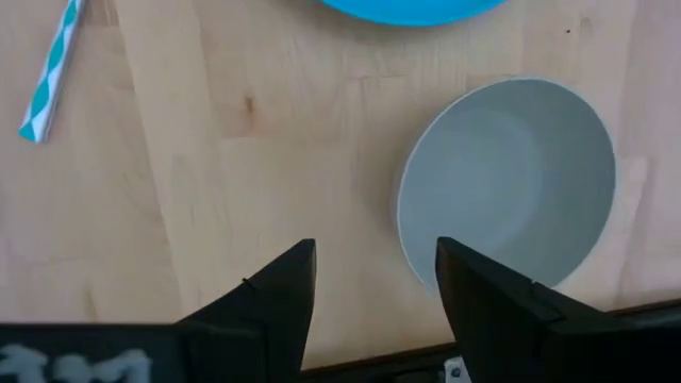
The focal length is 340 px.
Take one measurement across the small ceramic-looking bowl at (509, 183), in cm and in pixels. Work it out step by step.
Physical span ~ 14.7 cm
Edge pixels: (399, 185), (615, 181)
Span in the image = sqrt((615 - 399)**2 + (185 - 181)**2) = 216 px
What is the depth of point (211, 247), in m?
0.243
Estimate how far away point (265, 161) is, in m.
0.236
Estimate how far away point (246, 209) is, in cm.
24.2
